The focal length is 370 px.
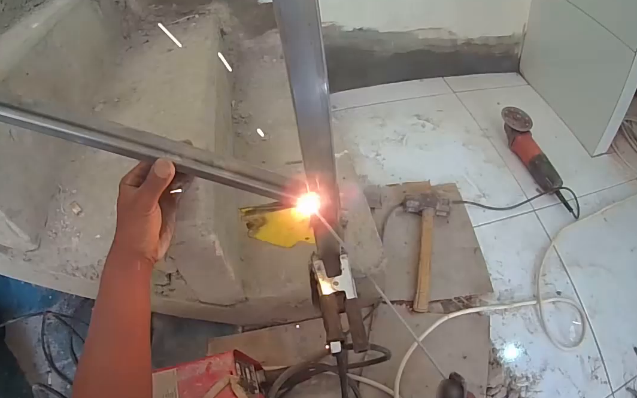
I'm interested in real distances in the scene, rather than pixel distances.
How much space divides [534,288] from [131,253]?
78.7cm

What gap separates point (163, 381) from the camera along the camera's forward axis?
45.7 cm

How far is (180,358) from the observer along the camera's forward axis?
0.661 metres

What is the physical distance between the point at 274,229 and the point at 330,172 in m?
0.121

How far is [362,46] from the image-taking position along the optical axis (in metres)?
1.074

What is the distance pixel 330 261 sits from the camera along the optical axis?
53.1 cm

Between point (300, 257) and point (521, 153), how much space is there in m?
0.715

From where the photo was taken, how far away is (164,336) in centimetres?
69.2

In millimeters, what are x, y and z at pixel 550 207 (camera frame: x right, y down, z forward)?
(612, 16, 825)

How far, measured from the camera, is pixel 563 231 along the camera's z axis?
0.778 m

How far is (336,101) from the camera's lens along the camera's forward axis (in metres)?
1.136

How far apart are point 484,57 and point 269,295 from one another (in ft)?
3.666

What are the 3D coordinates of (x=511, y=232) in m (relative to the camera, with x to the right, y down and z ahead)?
(0.469, 0.076, 0.799)

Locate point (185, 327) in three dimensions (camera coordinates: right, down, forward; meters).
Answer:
(-0.276, 0.273, 0.708)

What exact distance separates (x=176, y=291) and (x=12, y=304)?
63.3 cm

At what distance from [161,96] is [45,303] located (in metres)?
0.647

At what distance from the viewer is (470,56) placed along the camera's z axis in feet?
3.815

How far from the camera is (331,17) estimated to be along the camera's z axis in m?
0.986
